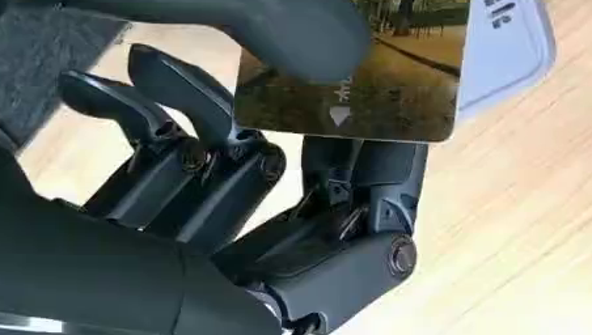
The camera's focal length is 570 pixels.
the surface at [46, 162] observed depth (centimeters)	24.3
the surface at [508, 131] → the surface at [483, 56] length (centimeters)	6.0
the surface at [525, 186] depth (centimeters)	25.3
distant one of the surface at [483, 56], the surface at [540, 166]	surface at [540, 166]
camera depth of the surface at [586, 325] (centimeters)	30.6
